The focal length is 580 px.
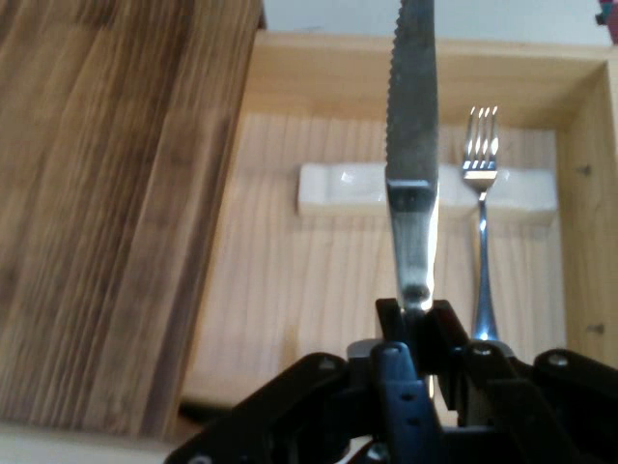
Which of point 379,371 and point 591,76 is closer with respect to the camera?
point 379,371

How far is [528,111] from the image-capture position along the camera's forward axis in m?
0.507

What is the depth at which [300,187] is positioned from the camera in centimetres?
49.7

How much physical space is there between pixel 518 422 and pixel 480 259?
0.390 metres

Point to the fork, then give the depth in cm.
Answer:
(480, 221), 48.3 cm

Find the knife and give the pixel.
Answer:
(413,165)

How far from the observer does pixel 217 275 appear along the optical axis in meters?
0.490

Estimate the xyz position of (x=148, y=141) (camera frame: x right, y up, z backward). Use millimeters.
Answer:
(-114, 64, -415)

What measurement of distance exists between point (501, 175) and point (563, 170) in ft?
0.197

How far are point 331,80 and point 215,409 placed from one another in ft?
0.934

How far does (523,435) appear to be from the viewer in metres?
0.097

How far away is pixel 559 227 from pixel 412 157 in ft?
1.239

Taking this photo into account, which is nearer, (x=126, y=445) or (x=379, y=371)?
(x=379, y=371)

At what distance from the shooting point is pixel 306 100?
52.8cm

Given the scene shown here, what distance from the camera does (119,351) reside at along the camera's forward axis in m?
0.350

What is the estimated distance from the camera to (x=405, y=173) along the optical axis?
156 mm

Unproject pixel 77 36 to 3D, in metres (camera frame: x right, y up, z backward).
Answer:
(-0.181, 0.153, -0.461)

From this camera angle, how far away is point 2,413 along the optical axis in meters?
0.339

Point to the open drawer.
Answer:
(291,280)

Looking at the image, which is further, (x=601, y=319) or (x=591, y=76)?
(x=591, y=76)
